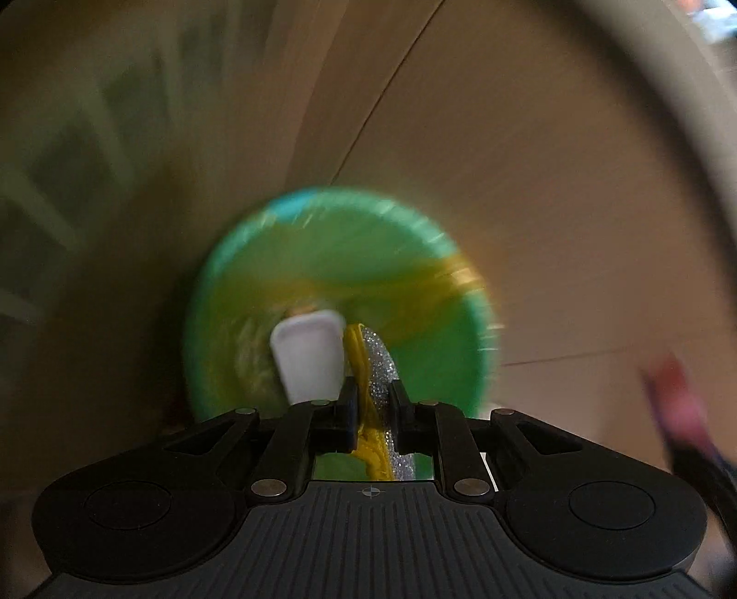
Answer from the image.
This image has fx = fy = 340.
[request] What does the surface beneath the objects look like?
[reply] Smooth and brownish
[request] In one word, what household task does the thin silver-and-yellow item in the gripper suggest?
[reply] Cleaning
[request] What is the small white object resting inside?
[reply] A round green bowl
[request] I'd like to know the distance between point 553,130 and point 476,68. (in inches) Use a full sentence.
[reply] The estimated distance from point 476,68 to point 553,130 is 2.7 in.
